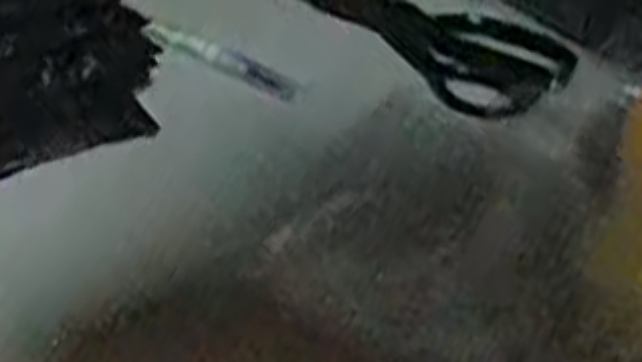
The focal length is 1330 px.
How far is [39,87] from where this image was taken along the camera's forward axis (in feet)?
1.949

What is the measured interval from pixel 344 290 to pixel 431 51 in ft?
0.755

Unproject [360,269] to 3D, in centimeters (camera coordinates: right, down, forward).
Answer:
(1.7, 3.7, 55.9)

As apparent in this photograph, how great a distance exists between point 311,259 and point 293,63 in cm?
22.5

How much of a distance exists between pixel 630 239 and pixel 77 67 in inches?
10.40

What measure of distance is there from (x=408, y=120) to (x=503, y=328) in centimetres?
18.5

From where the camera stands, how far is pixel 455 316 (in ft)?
1.781

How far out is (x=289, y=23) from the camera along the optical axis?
750 mm

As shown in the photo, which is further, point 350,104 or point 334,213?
point 350,104

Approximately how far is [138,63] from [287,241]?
5.20 inches

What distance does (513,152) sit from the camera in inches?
26.00

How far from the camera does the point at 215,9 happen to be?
2.545ft

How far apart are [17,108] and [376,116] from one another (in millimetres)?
199

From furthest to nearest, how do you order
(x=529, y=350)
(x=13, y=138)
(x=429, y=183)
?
1. (x=429, y=183)
2. (x=13, y=138)
3. (x=529, y=350)

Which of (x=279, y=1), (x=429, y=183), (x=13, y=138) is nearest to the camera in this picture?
(x=13, y=138)

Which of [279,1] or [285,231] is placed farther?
[279,1]

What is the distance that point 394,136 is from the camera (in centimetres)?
69.7

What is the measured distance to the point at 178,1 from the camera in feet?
2.584

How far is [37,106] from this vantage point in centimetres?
59.6

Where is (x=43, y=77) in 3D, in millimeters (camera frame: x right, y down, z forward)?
(-122, -45, 593)

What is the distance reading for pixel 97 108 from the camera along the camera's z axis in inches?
24.35

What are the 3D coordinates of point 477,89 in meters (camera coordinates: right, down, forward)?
(0.081, -0.047, 0.691)

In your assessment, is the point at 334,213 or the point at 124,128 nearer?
the point at 334,213
